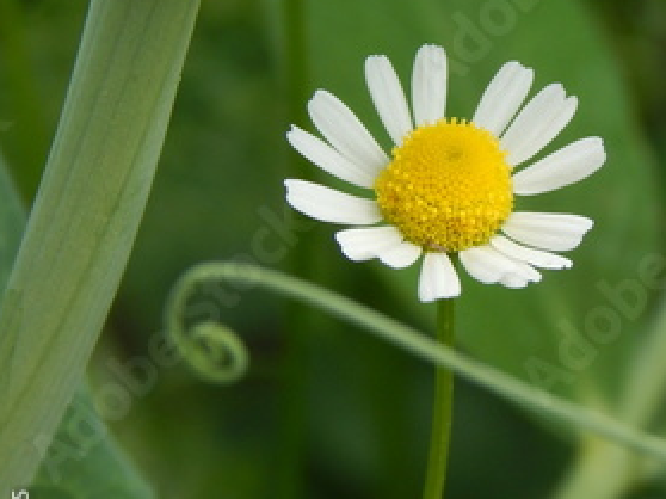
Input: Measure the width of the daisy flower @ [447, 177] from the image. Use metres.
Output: 0.021 metres or so.
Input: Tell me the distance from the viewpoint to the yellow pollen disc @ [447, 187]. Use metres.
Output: 0.178 metres from the camera.
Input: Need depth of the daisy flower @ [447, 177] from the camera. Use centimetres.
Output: Roughly 17.9 centimetres.
